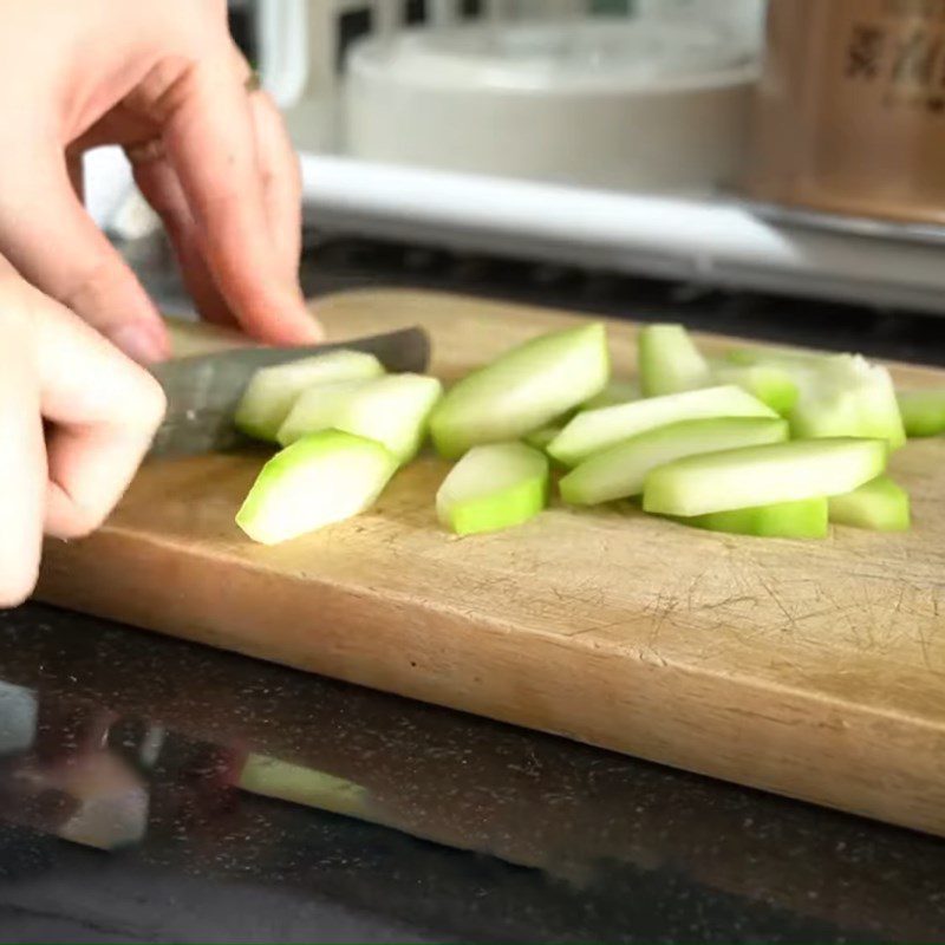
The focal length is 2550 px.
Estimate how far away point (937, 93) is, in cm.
94.1
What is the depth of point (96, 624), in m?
0.76
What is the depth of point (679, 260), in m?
1.03
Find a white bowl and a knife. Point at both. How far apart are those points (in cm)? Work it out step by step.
White bowl: pixel (556, 103), depth ≈ 107.7 cm
Knife: pixel (228, 382), depth ≈ 82.8 cm
Difference across the image ≈ 17.1 cm
Depth difference = 107.7 - 82.8 = 24.9 cm
Straight-line distance = √(difference across the image² + depth difference²) = √(17.1² + 24.9²) = 30.2 cm
